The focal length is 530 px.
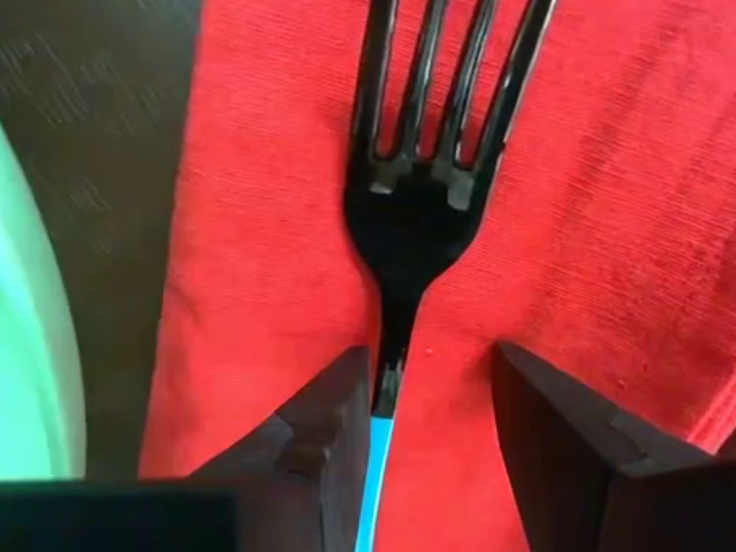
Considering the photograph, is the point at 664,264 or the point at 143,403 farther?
the point at 143,403

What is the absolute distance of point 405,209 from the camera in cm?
9.1

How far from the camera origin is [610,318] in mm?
98

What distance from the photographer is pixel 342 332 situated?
0.106 meters

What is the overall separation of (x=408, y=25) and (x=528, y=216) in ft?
0.126

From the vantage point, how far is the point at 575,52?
8.2 cm

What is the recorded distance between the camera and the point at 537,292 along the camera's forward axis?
10.0 cm

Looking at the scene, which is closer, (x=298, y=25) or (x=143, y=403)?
(x=298, y=25)

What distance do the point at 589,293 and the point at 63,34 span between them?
103mm

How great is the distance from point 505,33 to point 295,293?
0.059m

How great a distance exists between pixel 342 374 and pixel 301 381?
0.083ft

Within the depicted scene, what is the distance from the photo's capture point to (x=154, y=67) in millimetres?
89

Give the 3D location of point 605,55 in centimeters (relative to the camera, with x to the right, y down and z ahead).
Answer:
(3.8, -3.5, 8.2)

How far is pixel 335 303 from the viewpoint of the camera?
10.3 centimetres

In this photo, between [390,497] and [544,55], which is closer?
[544,55]

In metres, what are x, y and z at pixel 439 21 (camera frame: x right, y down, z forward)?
(0.011, -0.039, 0.080)

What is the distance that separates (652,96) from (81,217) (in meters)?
0.104

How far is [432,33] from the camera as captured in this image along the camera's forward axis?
0.081 m

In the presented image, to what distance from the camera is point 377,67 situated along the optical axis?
84mm

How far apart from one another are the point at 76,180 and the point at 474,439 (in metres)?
0.096

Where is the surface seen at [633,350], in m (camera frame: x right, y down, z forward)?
(0.051, 0.014, 0.100)
